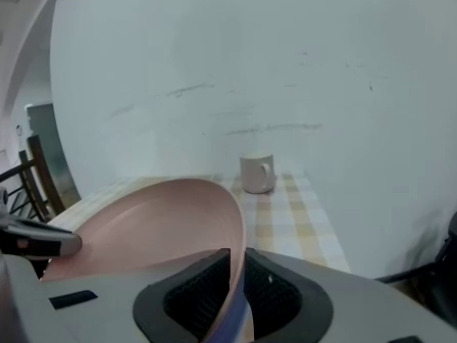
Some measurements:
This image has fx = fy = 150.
Question: Any idea how wide the mug at (257, 169) is in cm?
Answer: 7.7

Question: What's the distance to the mug at (257, 169) from the camera position in cm?
Answer: 34.3

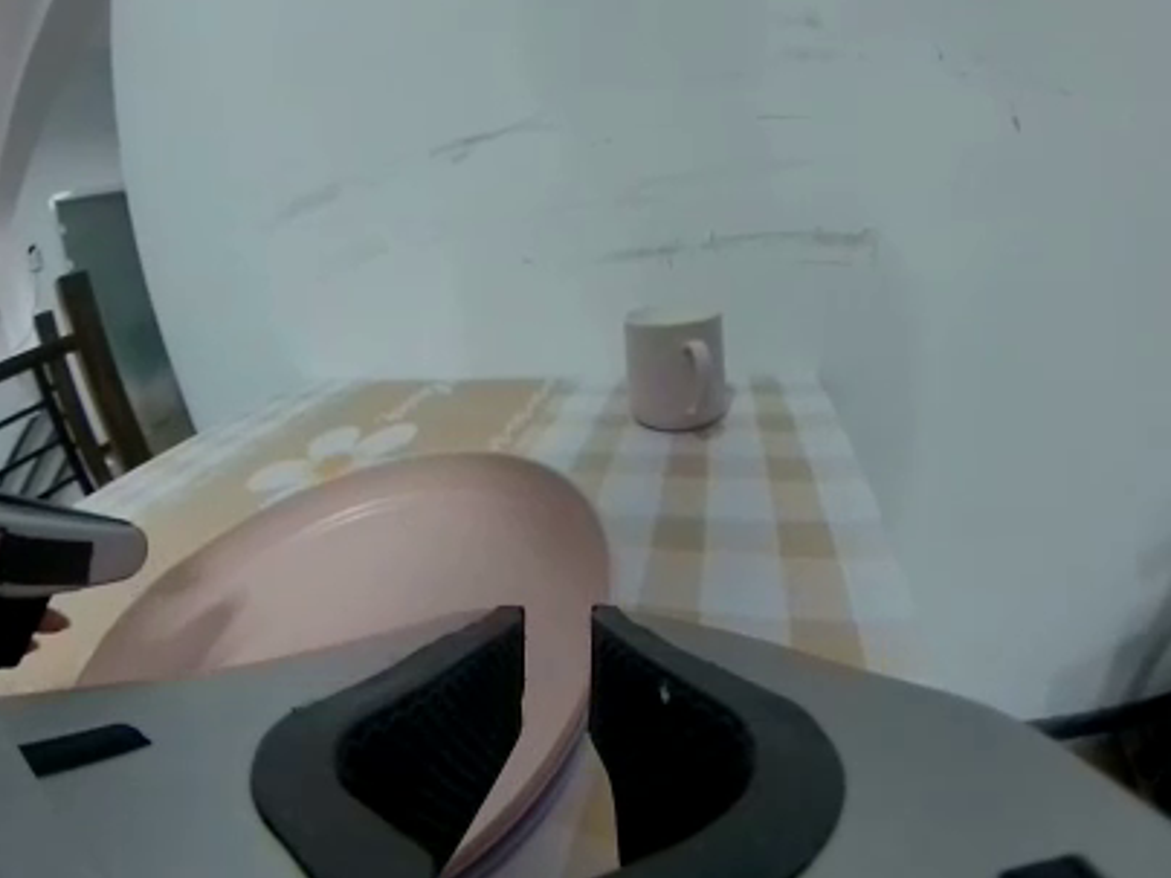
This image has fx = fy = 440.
Question: What's the distance to the mug at (671, 354) from the camera position in cm?
Answer: 32.9

